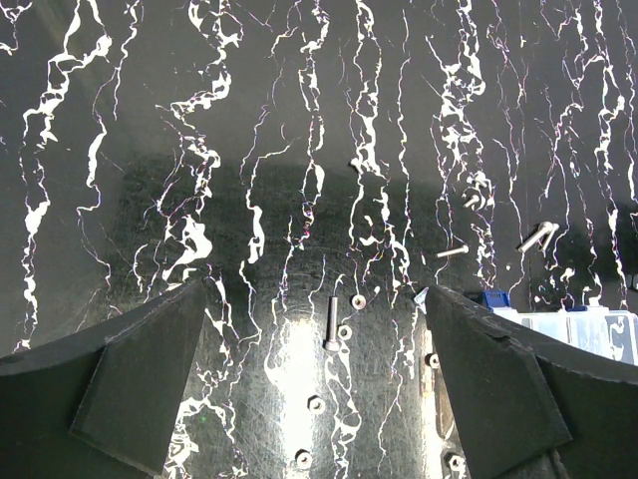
(1) How do pixel 517,60 and pixel 235,275 compare, which is closer to the camera? Tell me briefly.
Solution: Pixel 235,275 is the nearer one.
(2) What's the depth to pixel 430,396? I need it in mm. Tell me briefly.
Solution: Approximately 374 mm.
(3) Is pixel 593,46 located more distant from the camera compared to pixel 22,96?
Solution: yep
(4) How far back from pixel 501,365 is pixel 217,276 along the optical axis? I need it in mm. Tell me briefly.
Solution: by 249 mm
(5) dist pixel 22,96 to pixel 517,60? I need it in mm. Tell me briefly.
Solution: About 517 mm.
(6) Please give distance of pixel 593,46 from pixel 217,276. I need it in mm. Tell me briefly.
Solution: They're about 555 mm apart.
(7) How far is it from pixel 235,275 over to pixel 501,365? I need it in mm. Tell me briefly.
Solution: Roughly 279 mm.
